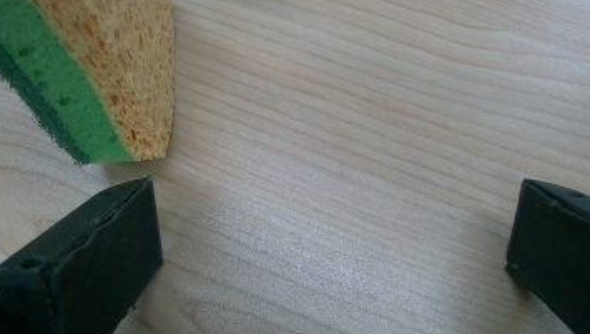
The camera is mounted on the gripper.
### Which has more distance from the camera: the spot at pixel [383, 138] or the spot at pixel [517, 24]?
spot at pixel [517, 24]

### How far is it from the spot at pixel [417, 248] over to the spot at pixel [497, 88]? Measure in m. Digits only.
0.06

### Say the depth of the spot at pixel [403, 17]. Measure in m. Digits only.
0.14

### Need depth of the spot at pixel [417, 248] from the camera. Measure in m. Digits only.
0.10

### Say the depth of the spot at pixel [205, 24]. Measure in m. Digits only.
0.14

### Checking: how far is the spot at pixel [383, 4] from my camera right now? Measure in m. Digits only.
0.14

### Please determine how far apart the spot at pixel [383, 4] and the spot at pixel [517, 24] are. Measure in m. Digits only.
0.05

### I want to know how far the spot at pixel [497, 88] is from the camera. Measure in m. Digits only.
0.12

